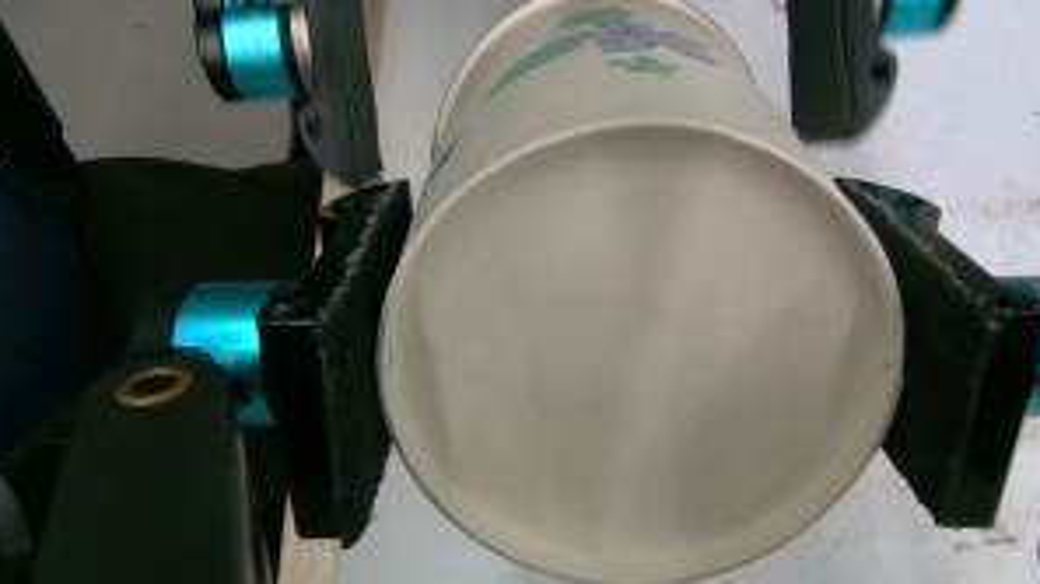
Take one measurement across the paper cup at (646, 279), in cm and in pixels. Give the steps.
Actual size ≈ 5.4 cm
Edge pixels: (405, 458), (808, 160)
Size in the image = sqrt((808 - 405)^2 + (458 - 160)^2) = 501 px
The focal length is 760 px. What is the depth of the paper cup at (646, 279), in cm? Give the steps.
Distance from the camera = focal length * actual size / size in the image = 760 * 5.4 / 501 = 8.2 cm
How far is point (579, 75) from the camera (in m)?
0.091
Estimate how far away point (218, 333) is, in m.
0.079
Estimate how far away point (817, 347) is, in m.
0.083
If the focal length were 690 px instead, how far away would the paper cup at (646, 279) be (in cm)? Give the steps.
Distance from the camera = focal length * actual size / size in the image = 690 * 5.4 / 501 = 7.4 cm
